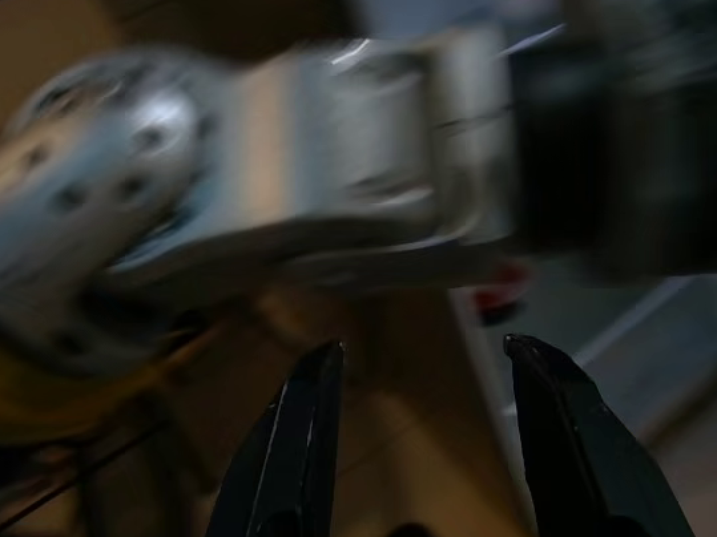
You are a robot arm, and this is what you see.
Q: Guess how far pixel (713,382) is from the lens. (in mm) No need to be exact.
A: 848 millimeters
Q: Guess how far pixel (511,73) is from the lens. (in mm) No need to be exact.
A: 105 millimeters
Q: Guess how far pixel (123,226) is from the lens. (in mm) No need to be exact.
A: 116 millimeters
